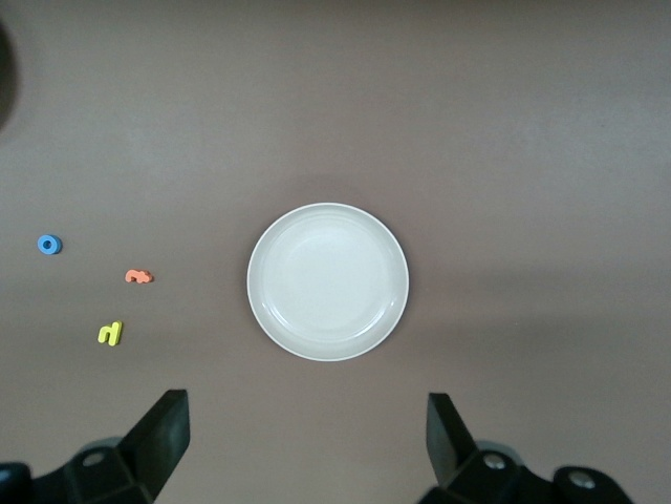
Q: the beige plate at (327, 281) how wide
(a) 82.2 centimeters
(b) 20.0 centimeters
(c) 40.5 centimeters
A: b
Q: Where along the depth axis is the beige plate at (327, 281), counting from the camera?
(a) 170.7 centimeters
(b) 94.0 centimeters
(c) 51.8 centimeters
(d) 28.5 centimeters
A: c
